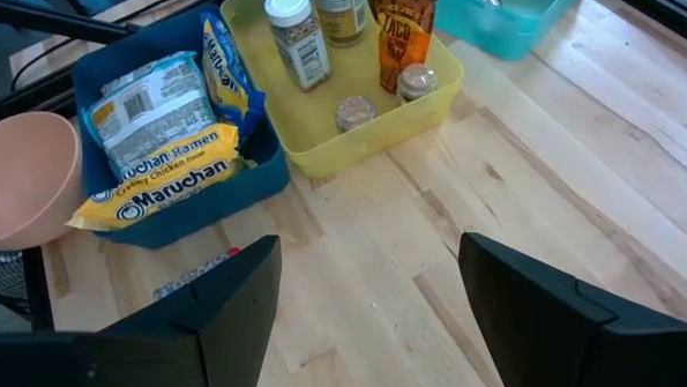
d_depth(the point at 308,125, the point at 365,314) = 0.10m
the point at 216,199 distance to camera = 0.35m
the point at 16,101 to the point at 658,186 straight line = 0.74m
the point at 658,186 depth value = 0.34m
the point at 16,101 observed depth = 0.48m
the point at 132,144 depth value = 0.37m
